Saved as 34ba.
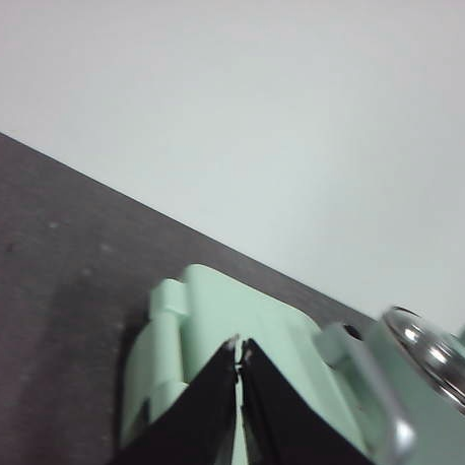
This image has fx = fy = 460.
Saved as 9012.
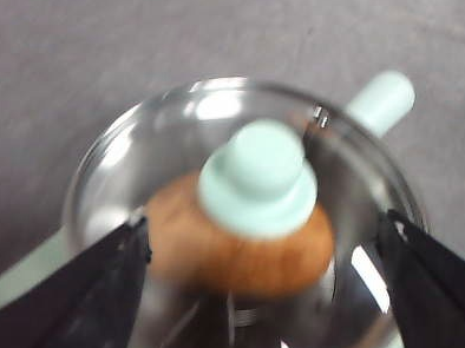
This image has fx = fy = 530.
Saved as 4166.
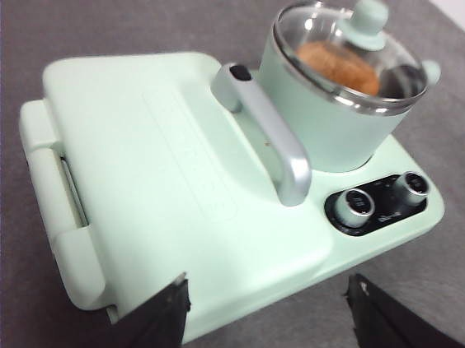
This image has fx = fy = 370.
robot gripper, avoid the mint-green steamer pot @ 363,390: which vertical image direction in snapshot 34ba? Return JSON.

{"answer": "up"}

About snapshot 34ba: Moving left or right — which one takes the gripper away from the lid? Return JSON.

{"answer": "left"}

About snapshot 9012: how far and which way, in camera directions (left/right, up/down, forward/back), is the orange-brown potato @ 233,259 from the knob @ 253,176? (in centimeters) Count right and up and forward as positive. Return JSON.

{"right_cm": -0.9, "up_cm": -3.9, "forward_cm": 2.5}

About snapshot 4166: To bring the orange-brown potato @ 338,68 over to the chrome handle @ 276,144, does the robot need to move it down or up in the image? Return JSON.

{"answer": "down"}

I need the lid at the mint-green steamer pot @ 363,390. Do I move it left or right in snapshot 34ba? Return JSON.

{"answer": "left"}

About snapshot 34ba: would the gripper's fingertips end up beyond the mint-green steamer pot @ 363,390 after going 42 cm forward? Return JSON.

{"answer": true}

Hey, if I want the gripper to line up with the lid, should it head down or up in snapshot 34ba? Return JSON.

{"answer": "down"}

